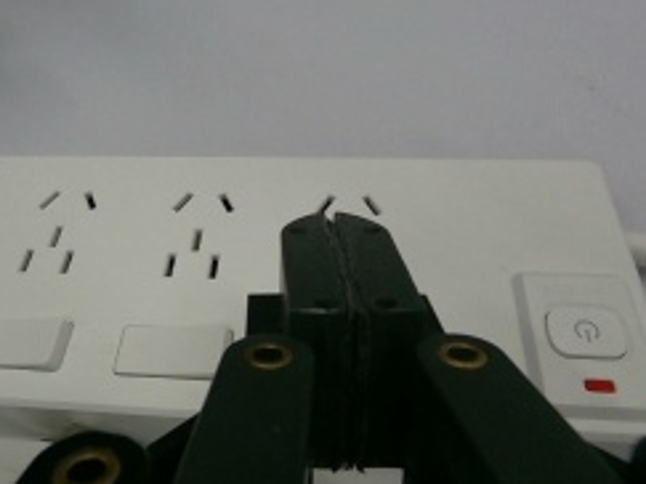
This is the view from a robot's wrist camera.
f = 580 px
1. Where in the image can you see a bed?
I can't tell, because I don't see any bed.
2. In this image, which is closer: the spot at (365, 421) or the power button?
The spot at (365, 421).
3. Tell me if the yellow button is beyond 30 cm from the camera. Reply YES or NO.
There isn't a yellow button in this view.
